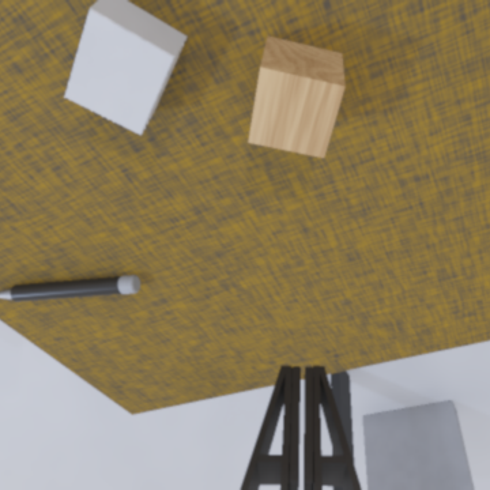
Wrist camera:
The off-center distance of the cube at pixel (297, 97) from the gripper centerline is 0.4 cm to the left.
The Euclidean distance from the gripper fingertips to the marker at pixel (71, 289) is 25.6 cm.
The separation between the fingertips and the block at pixel (123, 63) measures 15.5 cm.
The spot at pixel (298, 22) is located 16.0 cm from the end effector's fingertips.
Measured along the approach axis, the fingertips are short of the cube at pixel (297, 97) by 11.8 cm.
